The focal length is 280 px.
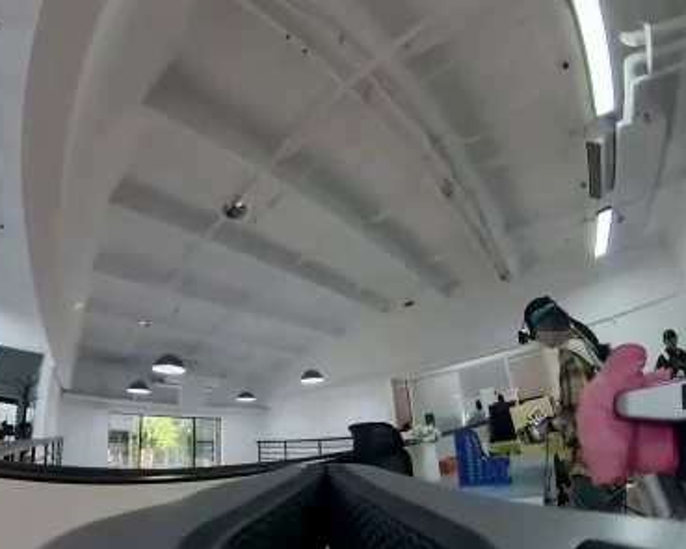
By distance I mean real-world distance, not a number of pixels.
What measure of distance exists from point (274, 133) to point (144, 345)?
5.346 m

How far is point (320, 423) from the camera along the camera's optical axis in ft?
19.213

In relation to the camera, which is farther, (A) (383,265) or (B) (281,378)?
(B) (281,378)

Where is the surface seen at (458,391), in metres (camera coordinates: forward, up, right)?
(6.003, -2.678, 2.772)

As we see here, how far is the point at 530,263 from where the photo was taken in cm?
485.0

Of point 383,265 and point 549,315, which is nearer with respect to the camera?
point 549,315

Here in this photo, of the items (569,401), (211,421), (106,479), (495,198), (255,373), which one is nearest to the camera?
(106,479)

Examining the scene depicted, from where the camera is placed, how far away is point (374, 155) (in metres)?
2.897

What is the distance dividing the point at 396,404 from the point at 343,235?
13.005ft

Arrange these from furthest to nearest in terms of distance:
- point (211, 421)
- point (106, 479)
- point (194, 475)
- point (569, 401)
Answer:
1. point (211, 421)
2. point (569, 401)
3. point (194, 475)
4. point (106, 479)

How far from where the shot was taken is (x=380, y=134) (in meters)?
2.660

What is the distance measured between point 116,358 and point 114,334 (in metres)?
0.957

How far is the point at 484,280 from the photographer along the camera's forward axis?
5.376 m

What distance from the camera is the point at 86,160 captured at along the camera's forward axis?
195.0cm

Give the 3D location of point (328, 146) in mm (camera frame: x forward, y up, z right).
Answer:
(2755, 1284, -136)

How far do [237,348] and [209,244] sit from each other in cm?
332.7

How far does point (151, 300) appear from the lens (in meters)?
4.402

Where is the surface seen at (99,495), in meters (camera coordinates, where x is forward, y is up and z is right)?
(0.430, -0.548, -0.637)

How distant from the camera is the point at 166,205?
3163 millimetres

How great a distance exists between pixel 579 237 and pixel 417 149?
139.78 inches

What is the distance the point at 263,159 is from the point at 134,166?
4.713ft

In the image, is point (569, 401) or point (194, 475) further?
point (569, 401)

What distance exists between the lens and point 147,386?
5130mm
